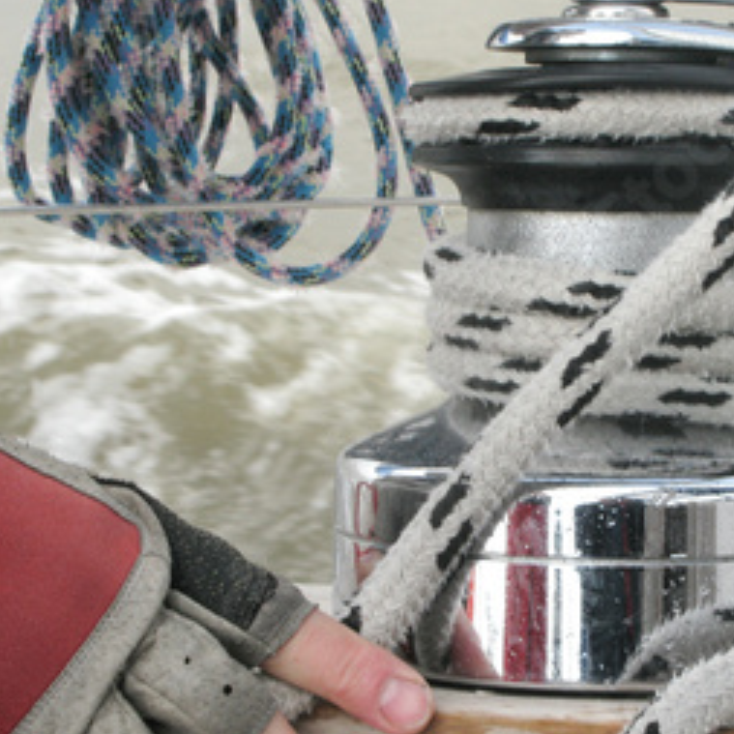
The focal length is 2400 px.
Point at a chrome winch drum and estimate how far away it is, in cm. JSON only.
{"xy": [601, 483], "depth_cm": 61.6}
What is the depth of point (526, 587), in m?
0.62
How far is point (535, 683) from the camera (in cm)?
61.9
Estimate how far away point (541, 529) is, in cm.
61.5
